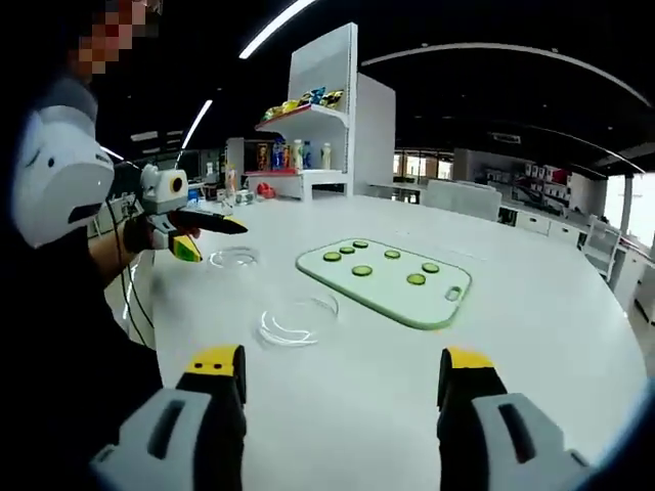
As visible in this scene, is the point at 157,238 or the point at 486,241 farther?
the point at 486,241

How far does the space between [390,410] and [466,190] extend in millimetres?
1151

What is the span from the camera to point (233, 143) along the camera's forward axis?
5654 millimetres

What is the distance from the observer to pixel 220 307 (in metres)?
0.252

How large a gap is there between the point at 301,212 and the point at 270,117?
0.991 metres

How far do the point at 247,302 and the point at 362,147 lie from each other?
312.8cm

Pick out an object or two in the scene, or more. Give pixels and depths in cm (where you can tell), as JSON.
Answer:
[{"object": "table", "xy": [553, 327]}, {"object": "board", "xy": [387, 280], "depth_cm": 32.9}, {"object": "white shelf", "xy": [334, 115], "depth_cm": 109.8}]

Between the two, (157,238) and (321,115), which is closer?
(157,238)

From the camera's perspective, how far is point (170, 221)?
0.282 metres

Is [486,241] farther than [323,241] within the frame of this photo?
Yes

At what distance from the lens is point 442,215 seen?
0.887 m

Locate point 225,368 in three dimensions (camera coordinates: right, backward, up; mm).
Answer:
(-50, -74, -54)

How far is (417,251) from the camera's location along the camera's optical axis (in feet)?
1.524

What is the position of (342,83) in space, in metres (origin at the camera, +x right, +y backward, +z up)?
(0.019, -1.142, 1.090)

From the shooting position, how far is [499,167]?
413.2cm

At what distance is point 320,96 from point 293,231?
97.4 centimetres

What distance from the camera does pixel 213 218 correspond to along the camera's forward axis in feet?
1.033

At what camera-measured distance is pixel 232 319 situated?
0.764 feet
